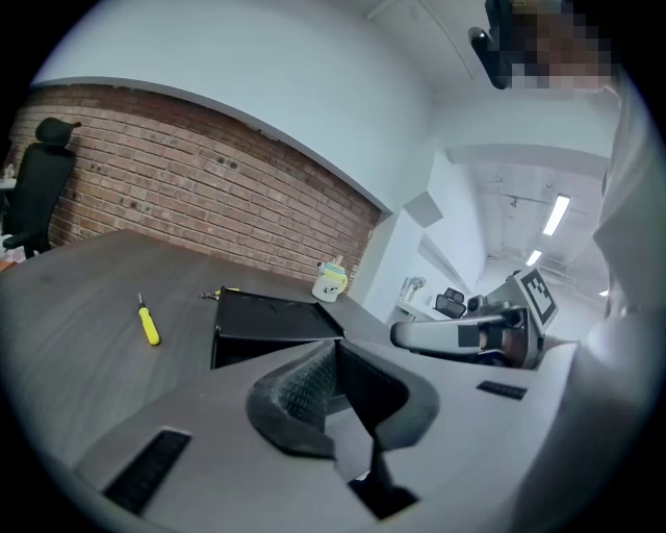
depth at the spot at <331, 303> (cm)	68.6
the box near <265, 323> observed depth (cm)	25.0
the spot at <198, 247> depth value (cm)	65.8
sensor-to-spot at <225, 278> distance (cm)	47.3
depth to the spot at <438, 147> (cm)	91.0
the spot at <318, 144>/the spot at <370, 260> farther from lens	spot at <370, 260>
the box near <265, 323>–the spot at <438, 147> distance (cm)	152.2
